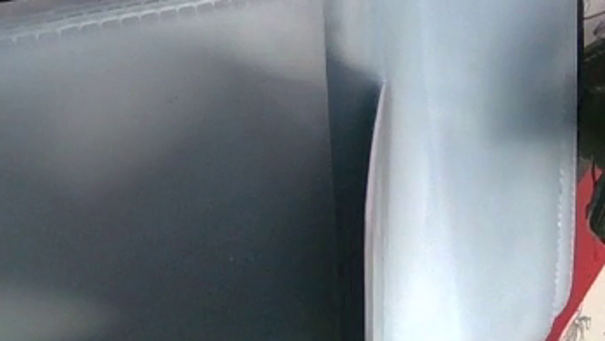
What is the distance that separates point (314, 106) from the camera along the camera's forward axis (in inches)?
4.46

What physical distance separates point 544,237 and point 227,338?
81mm

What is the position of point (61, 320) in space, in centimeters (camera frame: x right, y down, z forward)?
(-2.9, 1.8, 9.4)

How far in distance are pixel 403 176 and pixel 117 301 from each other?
0.05 metres

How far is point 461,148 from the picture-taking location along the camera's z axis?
0.14 metres

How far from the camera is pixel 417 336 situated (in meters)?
0.14

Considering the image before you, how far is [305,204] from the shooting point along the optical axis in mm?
115

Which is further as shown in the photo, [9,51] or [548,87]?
[548,87]

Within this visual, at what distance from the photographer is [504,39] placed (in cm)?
13.8

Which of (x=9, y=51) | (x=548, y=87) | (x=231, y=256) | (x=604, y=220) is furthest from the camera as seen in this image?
(x=548, y=87)

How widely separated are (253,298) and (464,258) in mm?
50

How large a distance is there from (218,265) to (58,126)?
0.101ft

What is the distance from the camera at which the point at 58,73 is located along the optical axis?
3.43 inches

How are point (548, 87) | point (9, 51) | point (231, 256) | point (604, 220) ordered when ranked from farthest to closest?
point (548, 87) → point (604, 220) → point (231, 256) → point (9, 51)

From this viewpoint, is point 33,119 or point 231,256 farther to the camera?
point 231,256

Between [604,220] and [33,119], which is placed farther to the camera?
[604,220]

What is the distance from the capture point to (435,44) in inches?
5.03

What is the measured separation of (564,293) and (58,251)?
0.12m

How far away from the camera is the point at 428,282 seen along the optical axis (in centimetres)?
14.0

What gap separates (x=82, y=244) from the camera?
9.3 centimetres

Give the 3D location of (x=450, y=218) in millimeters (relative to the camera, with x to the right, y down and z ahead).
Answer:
(28, 9, 139)

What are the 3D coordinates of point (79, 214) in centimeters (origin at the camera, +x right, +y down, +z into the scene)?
(-2.6, 0.5, 9.2)
